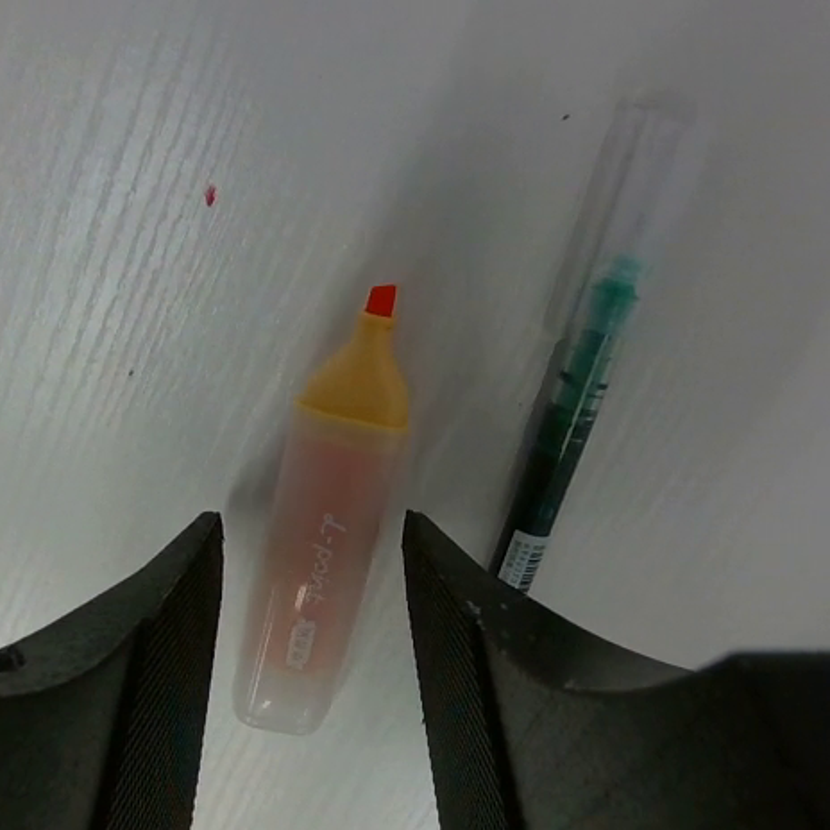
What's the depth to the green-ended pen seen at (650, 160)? It's roughly 12.9 centimeters from the lens.
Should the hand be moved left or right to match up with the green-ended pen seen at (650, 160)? For the green-ended pen seen at (650, 160), it's right.
